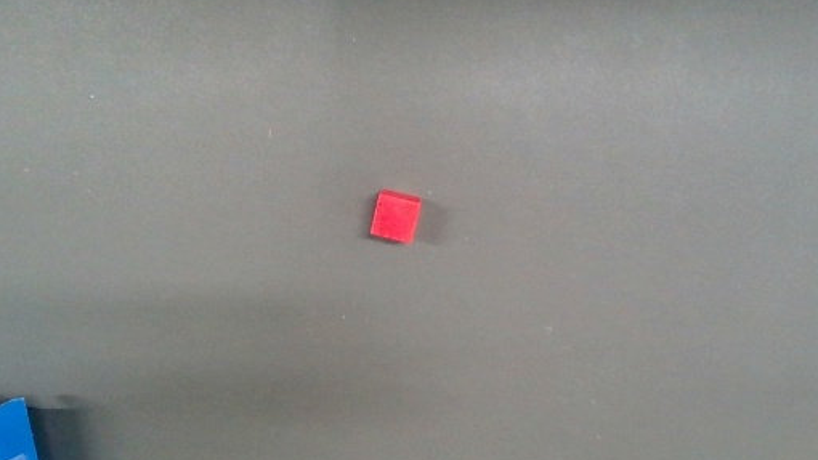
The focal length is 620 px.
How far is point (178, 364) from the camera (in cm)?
59.5
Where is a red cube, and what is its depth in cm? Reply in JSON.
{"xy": [396, 215], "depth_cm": 52.1}
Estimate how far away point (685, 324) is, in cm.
57.5
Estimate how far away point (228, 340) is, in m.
0.588
